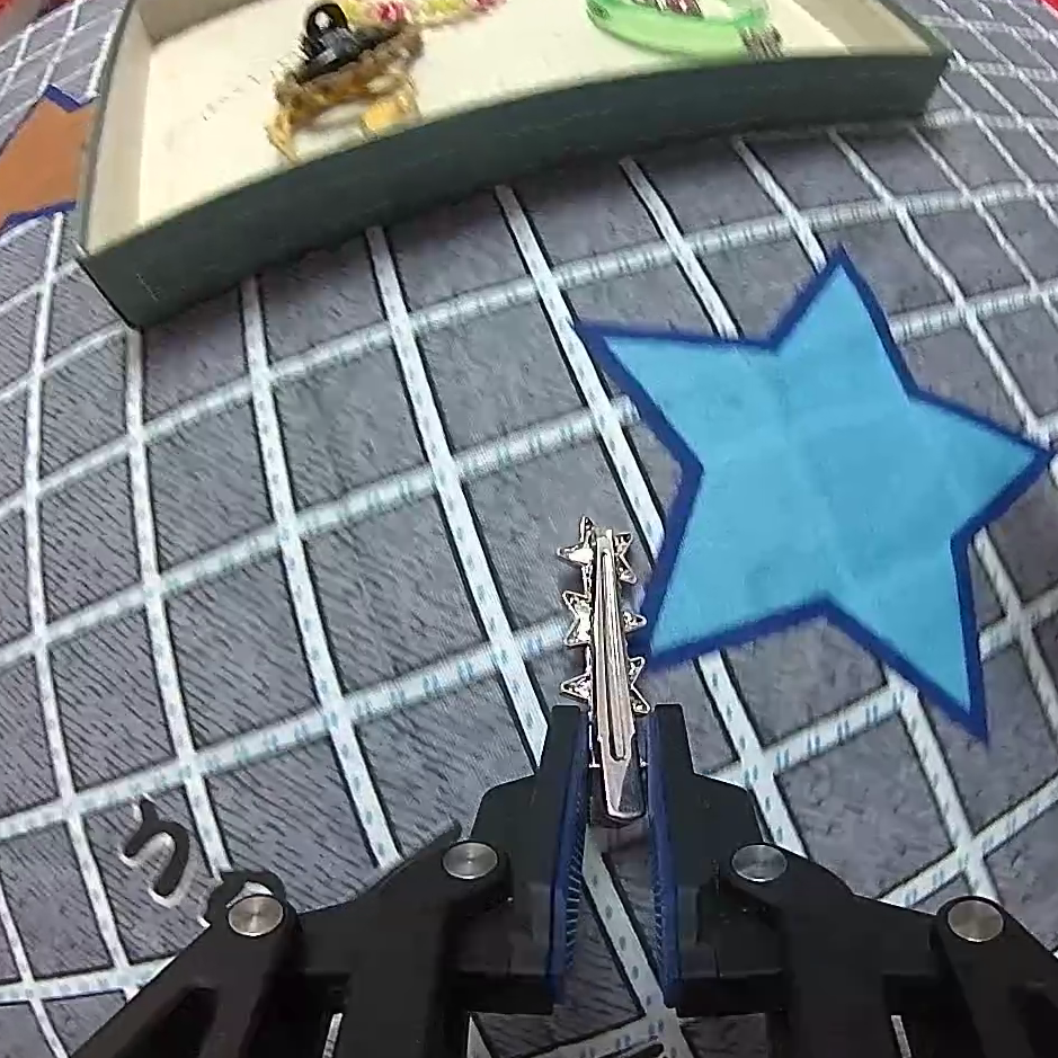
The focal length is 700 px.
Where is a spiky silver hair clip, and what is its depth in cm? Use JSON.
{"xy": [602, 624], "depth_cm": 14.0}
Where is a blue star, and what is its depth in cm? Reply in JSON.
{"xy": [834, 492], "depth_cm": 16.0}
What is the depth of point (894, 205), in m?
0.20
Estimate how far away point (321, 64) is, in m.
0.18
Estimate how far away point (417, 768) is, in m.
0.13
